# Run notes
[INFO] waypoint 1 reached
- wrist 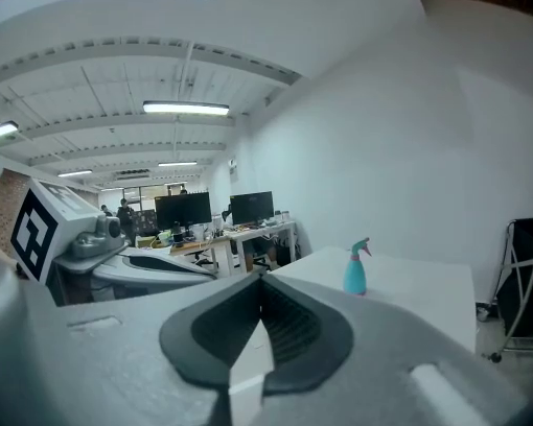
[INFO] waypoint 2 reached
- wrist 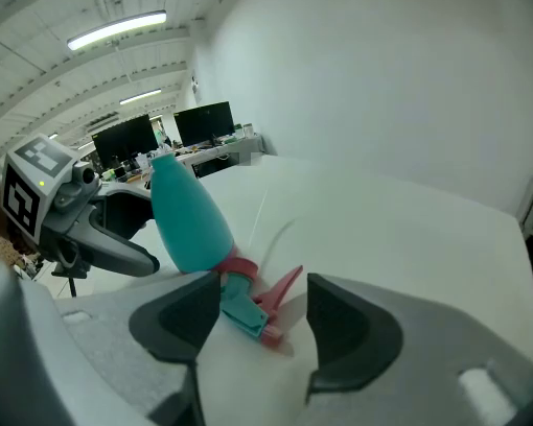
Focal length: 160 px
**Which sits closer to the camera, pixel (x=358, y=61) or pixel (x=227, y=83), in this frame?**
Pixel (x=358, y=61).

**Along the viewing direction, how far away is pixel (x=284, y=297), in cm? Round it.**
15cm.

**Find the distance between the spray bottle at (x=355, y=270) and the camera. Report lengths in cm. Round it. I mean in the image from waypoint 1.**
47cm.

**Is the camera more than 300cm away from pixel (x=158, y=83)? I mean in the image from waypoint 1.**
No.

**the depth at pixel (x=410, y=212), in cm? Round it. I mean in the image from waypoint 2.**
20cm.

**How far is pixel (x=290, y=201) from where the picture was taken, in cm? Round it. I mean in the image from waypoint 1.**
227cm.

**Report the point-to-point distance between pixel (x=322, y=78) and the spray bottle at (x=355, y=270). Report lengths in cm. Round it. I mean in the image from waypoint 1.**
198cm.

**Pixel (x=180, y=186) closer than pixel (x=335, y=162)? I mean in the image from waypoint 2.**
Yes.

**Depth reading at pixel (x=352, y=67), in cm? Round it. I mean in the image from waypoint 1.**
108cm.

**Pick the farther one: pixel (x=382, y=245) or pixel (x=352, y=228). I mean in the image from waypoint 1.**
Pixel (x=352, y=228).

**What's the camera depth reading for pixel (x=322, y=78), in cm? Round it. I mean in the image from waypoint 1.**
138cm.

